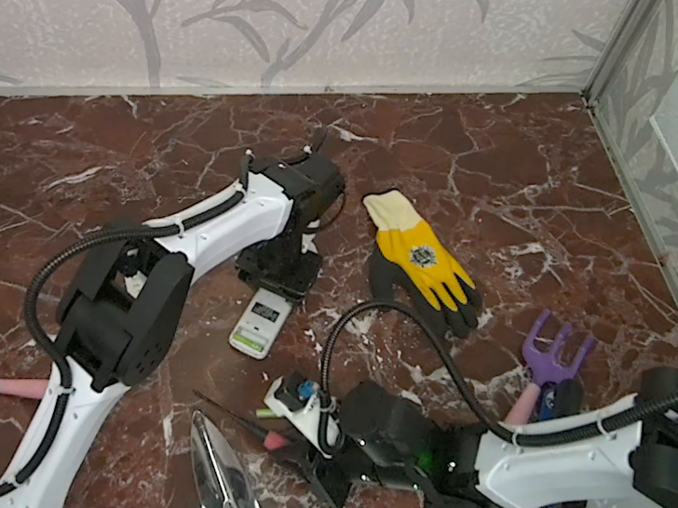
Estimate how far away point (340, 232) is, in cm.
106.3
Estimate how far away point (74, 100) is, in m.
1.251
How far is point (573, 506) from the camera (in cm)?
68.4
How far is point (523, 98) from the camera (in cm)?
124.7
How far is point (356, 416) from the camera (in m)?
0.674
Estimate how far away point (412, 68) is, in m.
1.261
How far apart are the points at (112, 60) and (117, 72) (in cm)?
2.7
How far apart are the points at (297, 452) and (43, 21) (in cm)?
80.3
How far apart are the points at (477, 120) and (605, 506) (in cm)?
69.8
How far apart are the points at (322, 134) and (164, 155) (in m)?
0.277
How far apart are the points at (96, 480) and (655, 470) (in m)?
0.613
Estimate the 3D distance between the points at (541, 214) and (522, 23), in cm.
33.9
